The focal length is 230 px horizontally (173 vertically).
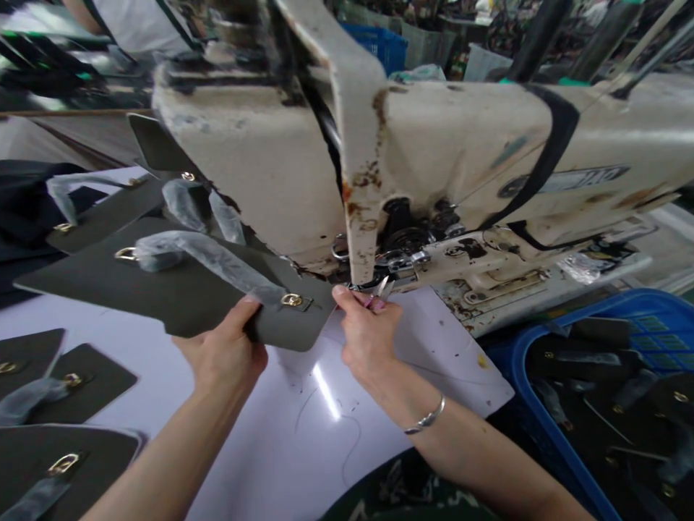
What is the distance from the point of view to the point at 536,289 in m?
0.399

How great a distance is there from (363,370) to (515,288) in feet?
1.240

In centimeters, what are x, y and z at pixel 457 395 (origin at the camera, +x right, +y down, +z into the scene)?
(16.8, 27.6, 31.7)

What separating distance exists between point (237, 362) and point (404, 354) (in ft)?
0.783

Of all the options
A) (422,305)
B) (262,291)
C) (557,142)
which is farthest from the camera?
(422,305)

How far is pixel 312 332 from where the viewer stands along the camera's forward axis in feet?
0.874

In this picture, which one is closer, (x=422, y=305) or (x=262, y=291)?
(x=262, y=291)

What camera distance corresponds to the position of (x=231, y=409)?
9.75 inches

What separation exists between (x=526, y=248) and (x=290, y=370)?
43.2cm

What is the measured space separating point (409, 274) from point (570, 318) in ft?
1.170

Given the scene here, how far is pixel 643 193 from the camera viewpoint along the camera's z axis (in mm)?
157

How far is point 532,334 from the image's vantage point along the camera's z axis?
0.334 m

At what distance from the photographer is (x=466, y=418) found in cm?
20.6

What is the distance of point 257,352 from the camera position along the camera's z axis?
10.57 inches

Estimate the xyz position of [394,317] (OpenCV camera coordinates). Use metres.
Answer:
(0.054, 0.086, 0.254)

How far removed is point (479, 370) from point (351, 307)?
0.280 metres

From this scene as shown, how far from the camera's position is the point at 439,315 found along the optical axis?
1.267 ft

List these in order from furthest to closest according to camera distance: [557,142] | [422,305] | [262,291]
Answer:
[422,305] → [262,291] → [557,142]

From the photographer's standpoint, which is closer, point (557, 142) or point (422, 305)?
point (557, 142)

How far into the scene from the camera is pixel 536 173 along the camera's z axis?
0.108m

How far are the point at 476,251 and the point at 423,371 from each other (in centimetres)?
27.0

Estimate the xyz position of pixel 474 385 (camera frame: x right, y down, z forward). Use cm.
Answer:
(19.9, 26.5, 32.0)
